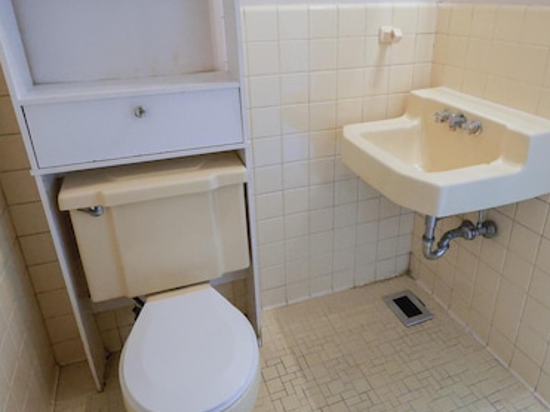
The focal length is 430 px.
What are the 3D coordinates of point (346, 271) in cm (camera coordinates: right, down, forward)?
(32, 29, 188)

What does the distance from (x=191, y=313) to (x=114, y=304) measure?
0.42 m

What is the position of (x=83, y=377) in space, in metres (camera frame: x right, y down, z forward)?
(-0.66, 0.59, 1.58)

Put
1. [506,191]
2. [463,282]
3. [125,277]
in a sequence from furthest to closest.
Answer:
[463,282], [125,277], [506,191]

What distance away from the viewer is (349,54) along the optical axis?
1.45 m

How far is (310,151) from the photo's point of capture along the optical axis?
1.58 metres

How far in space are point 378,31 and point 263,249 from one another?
92 cm

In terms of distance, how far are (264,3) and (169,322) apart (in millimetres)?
993

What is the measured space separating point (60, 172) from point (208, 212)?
414mm

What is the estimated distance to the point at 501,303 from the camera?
147 centimetres

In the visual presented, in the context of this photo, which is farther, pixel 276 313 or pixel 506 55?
pixel 276 313

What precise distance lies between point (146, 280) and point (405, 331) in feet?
3.30

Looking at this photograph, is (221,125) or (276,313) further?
(276,313)

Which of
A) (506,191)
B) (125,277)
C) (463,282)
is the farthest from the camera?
(463,282)

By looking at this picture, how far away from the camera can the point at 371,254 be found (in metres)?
1.89

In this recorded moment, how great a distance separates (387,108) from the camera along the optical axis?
1594mm

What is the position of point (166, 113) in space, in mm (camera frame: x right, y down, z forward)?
(-283, -248, 1136)

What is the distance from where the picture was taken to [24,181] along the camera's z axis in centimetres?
131

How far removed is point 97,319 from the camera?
1.58 m

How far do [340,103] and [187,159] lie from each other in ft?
1.94

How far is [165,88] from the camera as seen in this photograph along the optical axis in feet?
3.64

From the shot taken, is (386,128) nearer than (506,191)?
No

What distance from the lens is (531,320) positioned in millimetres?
1360
